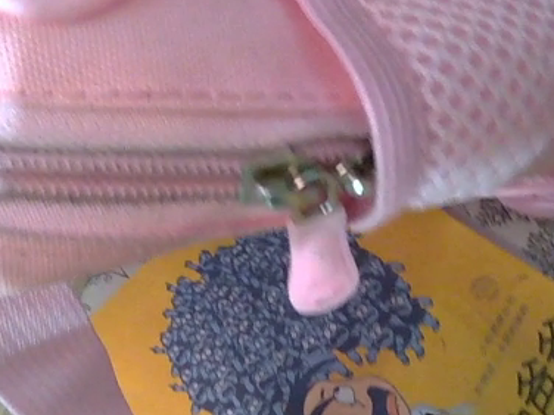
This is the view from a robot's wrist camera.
Operator: How far from the camera would you say the glossy yellow book near (497, 359) is?
[A] 9.9 cm
[B] 19.2 cm
[C] 37.4 cm
[D] 5.1 cm
Robot: [B] 19.2 cm
Operator: How far from the camera would you say the small metal slider near (305, 183) is?
[A] 8.3 cm
[B] 27.9 cm
[C] 15.2 cm
Robot: [A] 8.3 cm
Operator: How far from the camera would you say the surface at (445, 178) is?
[A] 41.5 cm
[B] 24.6 cm
[C] 8.6 cm
[D] 14.6 cm
Robot: [C] 8.6 cm
Operator: How far from the camera would you say the surface at (458, 34) is?
[A] 3.9 cm
[B] 8.3 cm
Robot: [B] 8.3 cm
Operator: How far from the camera would you say the surface at (271, 56) is?
[A] 17.6 cm
[B] 37.6 cm
[C] 8.2 cm
Robot: [C] 8.2 cm
